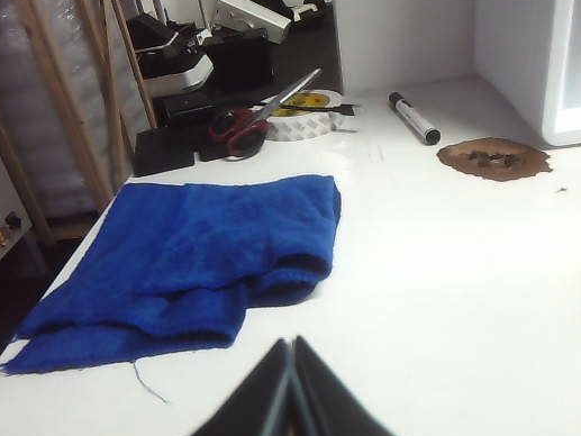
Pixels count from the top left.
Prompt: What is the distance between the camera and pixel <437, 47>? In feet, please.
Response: 2.4 feet

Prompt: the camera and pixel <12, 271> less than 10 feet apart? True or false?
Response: true

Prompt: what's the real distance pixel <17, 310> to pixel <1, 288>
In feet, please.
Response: 0.8 feet

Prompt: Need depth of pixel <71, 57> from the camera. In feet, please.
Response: 7.4 feet

